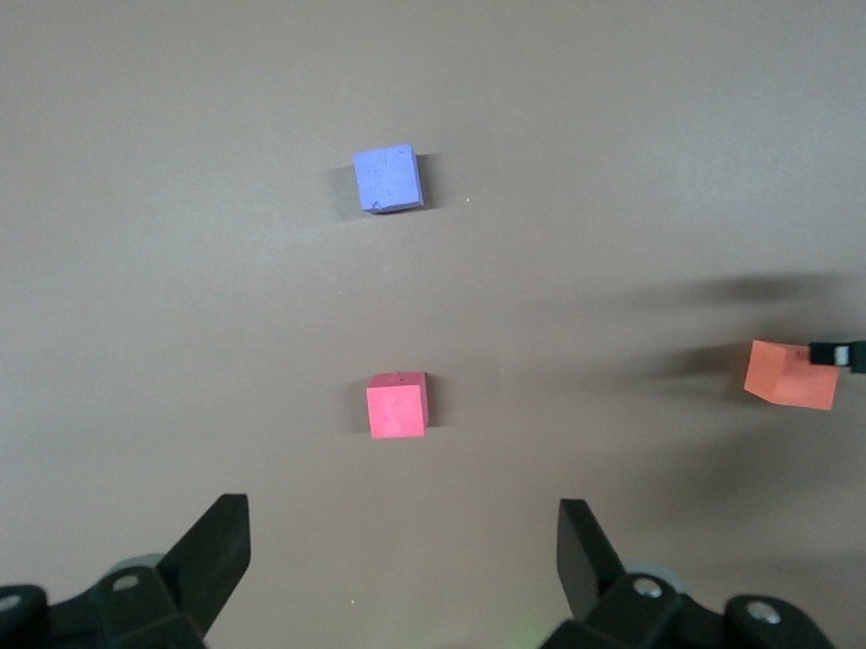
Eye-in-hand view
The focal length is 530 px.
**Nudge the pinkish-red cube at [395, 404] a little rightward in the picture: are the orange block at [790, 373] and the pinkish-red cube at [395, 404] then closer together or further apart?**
Closer together.

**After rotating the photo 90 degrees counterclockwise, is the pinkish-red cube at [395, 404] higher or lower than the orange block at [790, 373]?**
Lower.

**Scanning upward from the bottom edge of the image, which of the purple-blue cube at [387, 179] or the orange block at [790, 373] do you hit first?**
The orange block.

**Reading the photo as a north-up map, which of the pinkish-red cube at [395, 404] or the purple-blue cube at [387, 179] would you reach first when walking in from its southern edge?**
The pinkish-red cube.

